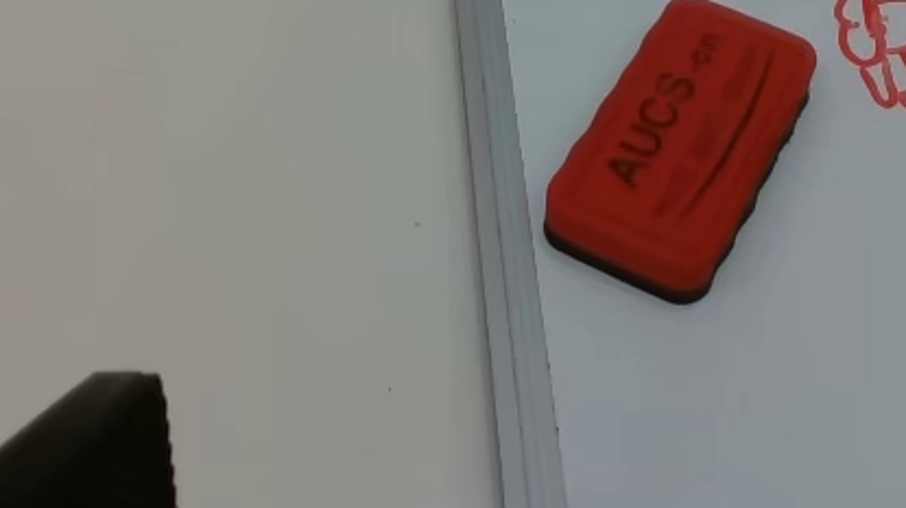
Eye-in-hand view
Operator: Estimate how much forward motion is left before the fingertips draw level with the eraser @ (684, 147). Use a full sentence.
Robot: The along-axis distance from the fingertips to the eraser @ (684, 147) works out to 28.6cm.
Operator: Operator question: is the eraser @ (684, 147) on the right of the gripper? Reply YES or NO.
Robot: YES
